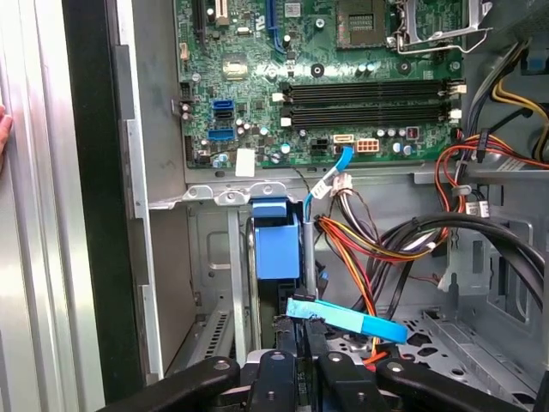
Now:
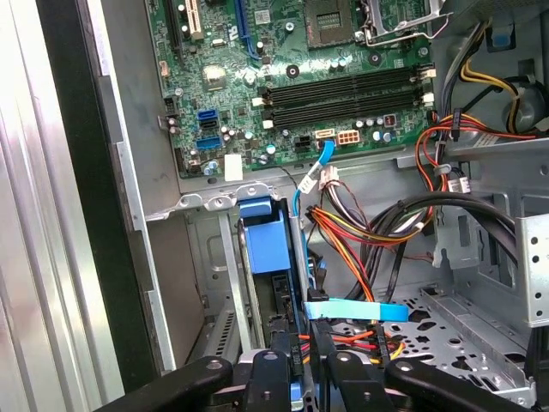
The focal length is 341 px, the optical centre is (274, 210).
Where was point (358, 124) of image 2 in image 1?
[380, 132]
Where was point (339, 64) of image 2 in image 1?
[366, 69]
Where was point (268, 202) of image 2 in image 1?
[283, 204]
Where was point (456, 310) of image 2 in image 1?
[459, 338]
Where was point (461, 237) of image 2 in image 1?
[474, 263]
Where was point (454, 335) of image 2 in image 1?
[456, 365]
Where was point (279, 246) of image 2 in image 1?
[289, 252]
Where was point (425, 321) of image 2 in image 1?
[425, 346]
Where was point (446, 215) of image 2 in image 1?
[461, 239]
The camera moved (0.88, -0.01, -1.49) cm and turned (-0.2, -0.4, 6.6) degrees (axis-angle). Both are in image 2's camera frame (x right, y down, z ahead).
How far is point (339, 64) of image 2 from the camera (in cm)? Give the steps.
In image 1: (366, 69)
Lens distortion: small
Corrected for the turn = (366, 69) rotated by (0.2, 0.4, -6.6) degrees = (352, 58)
Parallax in x = 352 - 339 = 13 px
Pixels from centre = 352 - 274 = 78 px
Depth = (focal length * move right - pixels from centre * move ahead) / parallax = (341 * 0.88 - 78 * (-1.49)) / 13 = (300.08 - (-116.22)) / 13 = 416.3 / 13 = 32.0 cm
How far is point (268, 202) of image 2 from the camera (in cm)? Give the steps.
In image 1: (283, 204)
Lens distortion: small
Corrected for the turn = (283, 204) rotated by (0.2, 0.4, -6.6) degrees = (285, 202)
Parallax in x = 285 - 268 = 17 px
Pixels from centre = 285 - 274 = 11 px
Depth = (focal length * move right - pixels from centre * move ahead) / parallax = (341 * 0.88 - 11 * (-1.49)) / 17 = (300.08 - (-16.39)) / 17 = 316.47 / 17 = 18.6 cm
